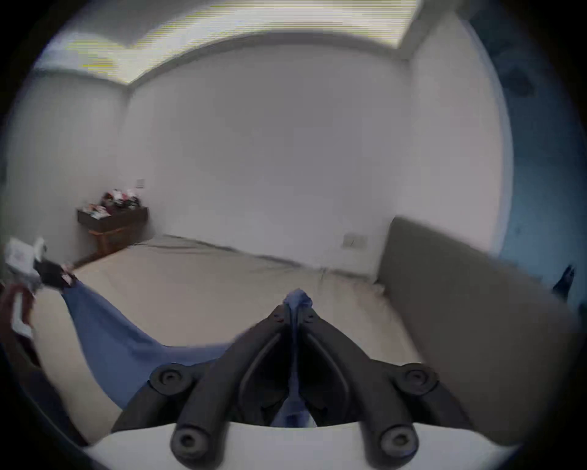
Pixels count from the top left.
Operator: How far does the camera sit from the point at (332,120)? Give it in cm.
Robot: about 105 cm
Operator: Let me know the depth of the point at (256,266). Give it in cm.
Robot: about 121 cm
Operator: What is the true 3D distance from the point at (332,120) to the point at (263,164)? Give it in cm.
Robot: about 61 cm
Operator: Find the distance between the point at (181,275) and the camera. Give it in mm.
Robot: about 884 mm
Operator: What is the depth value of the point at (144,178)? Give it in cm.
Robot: about 132 cm
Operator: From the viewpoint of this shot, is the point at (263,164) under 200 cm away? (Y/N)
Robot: Y
